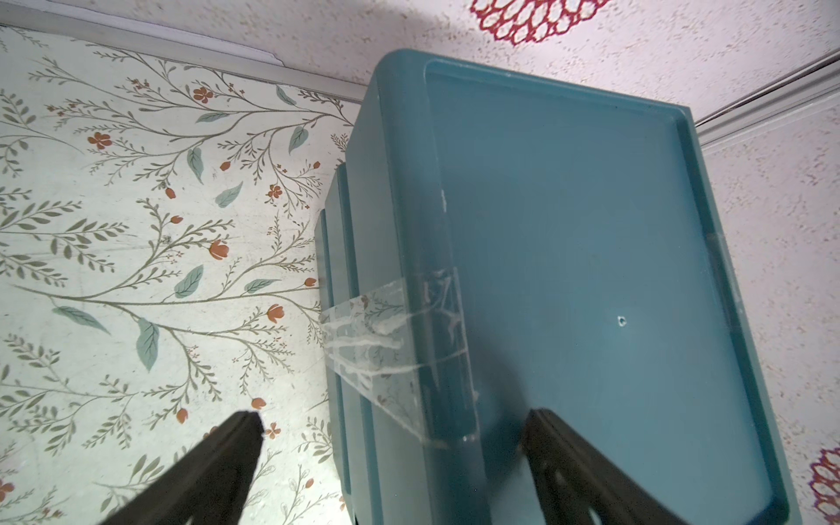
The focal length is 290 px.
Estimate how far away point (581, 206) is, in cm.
12.3
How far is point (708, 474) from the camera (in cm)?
12.3
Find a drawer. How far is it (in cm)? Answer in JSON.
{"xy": [569, 227], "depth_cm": 11.8}
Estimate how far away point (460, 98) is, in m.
0.11
